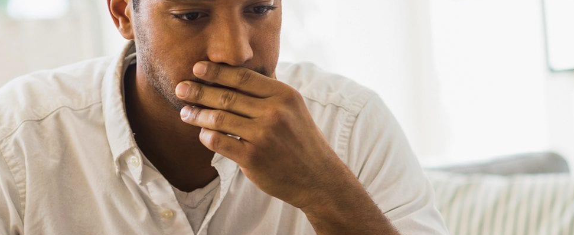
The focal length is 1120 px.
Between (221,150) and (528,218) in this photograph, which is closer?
(221,150)

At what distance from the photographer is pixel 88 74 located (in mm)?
1560

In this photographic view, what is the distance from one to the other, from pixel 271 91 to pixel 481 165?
1.19 m

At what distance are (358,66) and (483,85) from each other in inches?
19.5

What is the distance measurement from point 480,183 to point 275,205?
817mm

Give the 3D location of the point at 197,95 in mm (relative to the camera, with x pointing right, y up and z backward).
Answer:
(-101, 25, -1280)

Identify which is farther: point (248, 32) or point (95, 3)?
point (95, 3)

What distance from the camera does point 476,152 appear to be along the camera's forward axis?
303 cm

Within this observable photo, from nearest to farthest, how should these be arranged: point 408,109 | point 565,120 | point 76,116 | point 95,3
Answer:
point 76,116 → point 565,120 → point 408,109 → point 95,3

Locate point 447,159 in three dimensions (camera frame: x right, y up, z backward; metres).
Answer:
(0.41, -0.11, -2.82)

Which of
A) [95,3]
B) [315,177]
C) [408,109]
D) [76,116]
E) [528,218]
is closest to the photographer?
[315,177]

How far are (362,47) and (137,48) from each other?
77.3 inches

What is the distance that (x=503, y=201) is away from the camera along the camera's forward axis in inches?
83.5

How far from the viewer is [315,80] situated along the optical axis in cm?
156

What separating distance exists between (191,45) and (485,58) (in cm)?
178

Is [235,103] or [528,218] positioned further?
[528,218]

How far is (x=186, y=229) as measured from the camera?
4.62 ft

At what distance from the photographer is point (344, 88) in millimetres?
1549

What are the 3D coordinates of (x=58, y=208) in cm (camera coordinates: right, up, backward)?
(-29, -11, -142)

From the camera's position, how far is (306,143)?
48.3 inches

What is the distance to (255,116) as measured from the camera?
1.24 m

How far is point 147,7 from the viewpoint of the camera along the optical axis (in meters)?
1.36

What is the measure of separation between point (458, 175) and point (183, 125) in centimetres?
99
